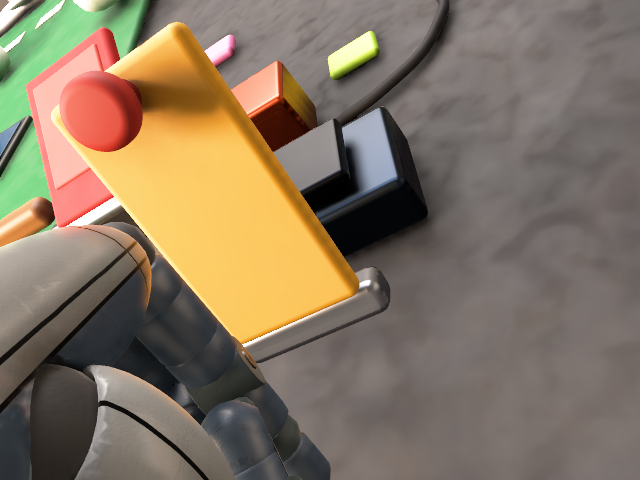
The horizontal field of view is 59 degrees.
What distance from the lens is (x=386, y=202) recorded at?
0.291m

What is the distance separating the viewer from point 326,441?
0.871ft

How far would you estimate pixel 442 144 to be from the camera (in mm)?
338

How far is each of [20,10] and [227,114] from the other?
1.625m

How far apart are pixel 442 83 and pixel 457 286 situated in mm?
158

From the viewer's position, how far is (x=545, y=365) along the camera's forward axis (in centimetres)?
23.0

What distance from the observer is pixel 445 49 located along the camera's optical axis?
391mm

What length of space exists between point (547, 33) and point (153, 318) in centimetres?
30.9

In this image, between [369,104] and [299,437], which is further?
[369,104]

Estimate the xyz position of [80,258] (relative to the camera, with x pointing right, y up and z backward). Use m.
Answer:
(-0.042, -0.003, -0.100)

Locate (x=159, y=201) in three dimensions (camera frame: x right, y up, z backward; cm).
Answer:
(-5.8, 1.4, -20.6)

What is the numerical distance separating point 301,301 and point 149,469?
14.5 centimetres

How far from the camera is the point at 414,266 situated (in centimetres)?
29.6

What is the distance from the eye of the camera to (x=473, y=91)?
35.0 centimetres

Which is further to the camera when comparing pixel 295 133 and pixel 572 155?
pixel 295 133

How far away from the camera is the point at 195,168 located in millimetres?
198

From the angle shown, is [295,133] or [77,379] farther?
[295,133]

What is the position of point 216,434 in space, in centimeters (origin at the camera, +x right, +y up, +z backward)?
(-2.3, -4.3, -12.6)

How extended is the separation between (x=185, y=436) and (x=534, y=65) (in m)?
0.317

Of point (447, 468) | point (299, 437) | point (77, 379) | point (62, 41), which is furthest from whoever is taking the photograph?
point (62, 41)

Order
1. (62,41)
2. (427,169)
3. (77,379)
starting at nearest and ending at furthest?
(77,379) → (427,169) → (62,41)

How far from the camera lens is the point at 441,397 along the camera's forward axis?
246mm

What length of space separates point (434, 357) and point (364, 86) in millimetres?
232
